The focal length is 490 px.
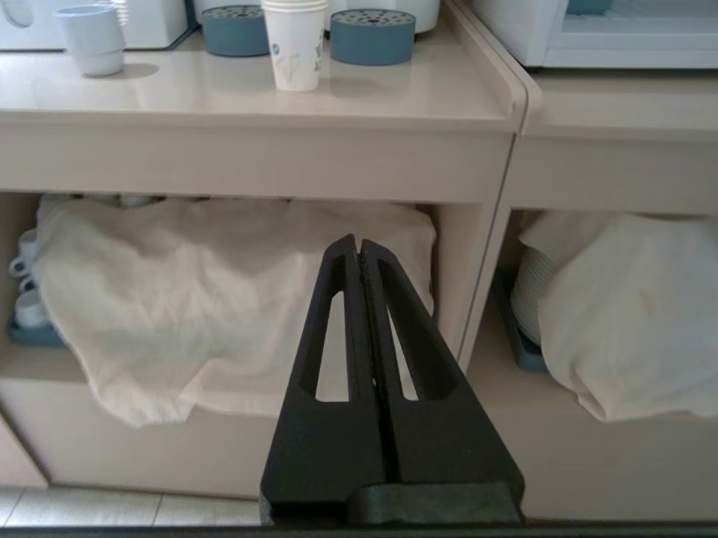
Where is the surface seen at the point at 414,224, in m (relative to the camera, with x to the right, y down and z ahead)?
(0.093, -0.077, 0.852)

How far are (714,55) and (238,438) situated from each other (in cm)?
91.6

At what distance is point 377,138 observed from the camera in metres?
0.534

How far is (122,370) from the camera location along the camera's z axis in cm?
81.9

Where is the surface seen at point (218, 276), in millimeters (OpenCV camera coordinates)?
(-234, 12, 784)

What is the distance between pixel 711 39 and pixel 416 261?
468mm

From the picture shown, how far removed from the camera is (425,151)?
0.544m

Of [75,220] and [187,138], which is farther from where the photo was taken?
[75,220]

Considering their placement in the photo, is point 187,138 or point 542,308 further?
point 542,308

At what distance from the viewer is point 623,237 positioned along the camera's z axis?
0.737m

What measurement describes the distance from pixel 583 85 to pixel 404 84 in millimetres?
216

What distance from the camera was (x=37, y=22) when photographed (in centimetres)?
67.1

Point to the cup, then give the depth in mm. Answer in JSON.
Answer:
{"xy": [293, 45], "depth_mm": 536}

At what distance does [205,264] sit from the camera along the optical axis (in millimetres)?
783

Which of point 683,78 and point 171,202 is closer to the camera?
point 683,78

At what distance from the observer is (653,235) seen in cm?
73.5

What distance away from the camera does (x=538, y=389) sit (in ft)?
2.834

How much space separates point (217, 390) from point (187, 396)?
0.052 metres
